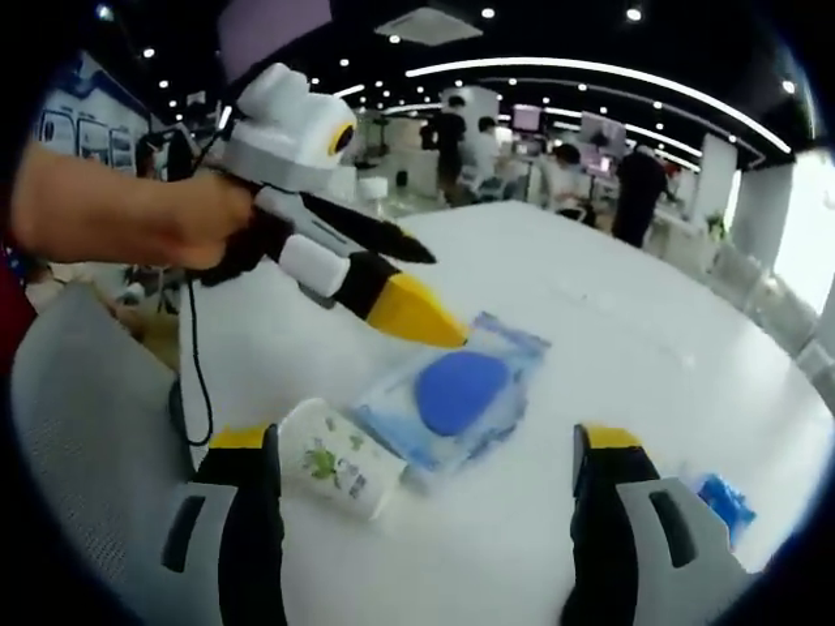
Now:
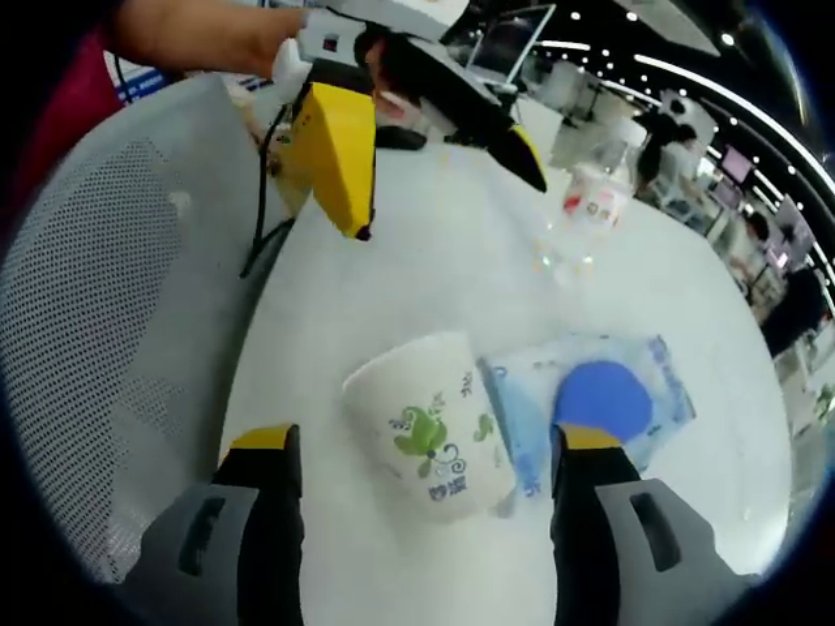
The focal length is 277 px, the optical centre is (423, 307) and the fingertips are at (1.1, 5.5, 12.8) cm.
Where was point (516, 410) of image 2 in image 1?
[389, 425]
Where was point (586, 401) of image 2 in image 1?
[440, 391]
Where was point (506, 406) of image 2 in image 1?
[375, 424]
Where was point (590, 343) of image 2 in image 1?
[425, 352]
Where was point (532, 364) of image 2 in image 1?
[385, 390]
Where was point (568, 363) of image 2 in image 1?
[412, 375]
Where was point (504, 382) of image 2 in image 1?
[370, 412]
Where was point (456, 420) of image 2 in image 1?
[335, 446]
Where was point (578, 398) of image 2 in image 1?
[432, 393]
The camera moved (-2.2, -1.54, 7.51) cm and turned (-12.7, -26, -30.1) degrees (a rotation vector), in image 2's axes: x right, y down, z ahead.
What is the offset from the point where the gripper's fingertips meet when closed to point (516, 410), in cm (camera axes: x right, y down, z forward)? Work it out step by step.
Match in image 1: (389, 425)
Lens distortion: small
With the camera's turn undone = (389, 425) rotated by (12.7, 26, 30.1) degrees = (473, 361)
Shift in y = 361 - 410 = -49 px
Pixels from centre = 361 - 307 = 54 px
Depth = (focal length * move down - pixels from centre * move ahead) / shift = (277 * (-1.54) - 54 * 7.51) / (-49) = (-426.58 - 405.54) / (-49) = -832.12 / (-49) = 17.0 cm
Right of the camera: about 6.2 cm
Down from the camera: about 6.9 cm
Offset = (right, down, depth) - fingertips = (6.2, 6.9, 17.0) - (1.1, 5.5, 12.8) = (5.1, 1.4, 4.2) cm
Would the fingertips close on that exact spot? no
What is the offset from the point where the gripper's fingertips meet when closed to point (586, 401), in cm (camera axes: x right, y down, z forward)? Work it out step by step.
Match in image 1: (440, 391)
Lens distortion: too large to triangulate
Estimated depth: about 17.0 cm
Right of the camera: about 12.0 cm
Down from the camera: about 6.9 cm
Offset = (right, down, depth) - fingertips = (12.0, 6.9, 17.0) - (1.1, 5.5, 12.8) = (10.9, 1.4, 4.2) cm
Would the fingertips close on that exact spot? no
